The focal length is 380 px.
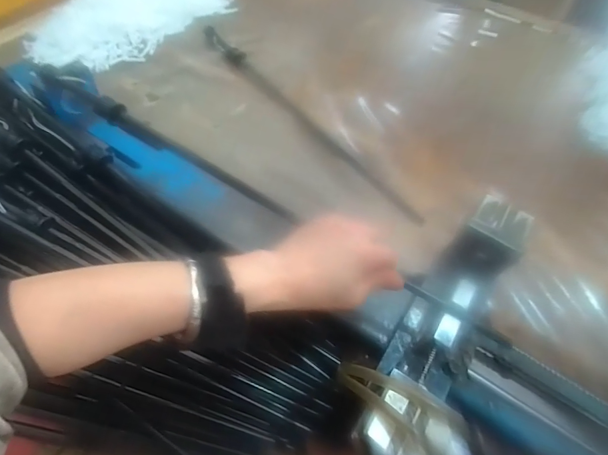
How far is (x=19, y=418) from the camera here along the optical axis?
1.058 feet

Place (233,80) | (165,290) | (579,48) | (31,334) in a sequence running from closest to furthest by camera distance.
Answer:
1. (31,334)
2. (165,290)
3. (233,80)
4. (579,48)

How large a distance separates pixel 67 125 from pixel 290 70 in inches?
17.66

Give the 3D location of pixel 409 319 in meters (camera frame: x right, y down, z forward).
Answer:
(0.102, 0.091, 0.391)

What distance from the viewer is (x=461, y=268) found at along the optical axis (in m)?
0.39

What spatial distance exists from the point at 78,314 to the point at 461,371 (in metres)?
0.33

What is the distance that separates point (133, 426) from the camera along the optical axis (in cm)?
36.8

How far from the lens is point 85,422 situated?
0.35 metres

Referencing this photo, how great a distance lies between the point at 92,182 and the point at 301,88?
0.44m

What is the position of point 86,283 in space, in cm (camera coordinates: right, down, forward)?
(-14.2, 3.6, 23.5)

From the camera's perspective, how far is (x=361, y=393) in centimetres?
29.4

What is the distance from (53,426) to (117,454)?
0.218ft

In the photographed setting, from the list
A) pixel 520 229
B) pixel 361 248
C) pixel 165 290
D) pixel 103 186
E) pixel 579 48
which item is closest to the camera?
pixel 165 290

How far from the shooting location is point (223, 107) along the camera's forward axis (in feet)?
2.21

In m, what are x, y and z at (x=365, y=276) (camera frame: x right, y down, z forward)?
(0.049, 0.040, 0.321)

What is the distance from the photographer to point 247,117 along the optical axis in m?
0.67

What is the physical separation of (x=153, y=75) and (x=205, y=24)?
20.1 centimetres

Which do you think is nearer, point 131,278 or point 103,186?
point 131,278

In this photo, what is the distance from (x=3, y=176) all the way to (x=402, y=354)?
0.47 m

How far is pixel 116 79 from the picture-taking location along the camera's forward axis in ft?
2.14

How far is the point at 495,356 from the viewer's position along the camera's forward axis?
410mm

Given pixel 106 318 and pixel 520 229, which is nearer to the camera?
pixel 106 318

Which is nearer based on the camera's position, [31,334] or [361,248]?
[31,334]
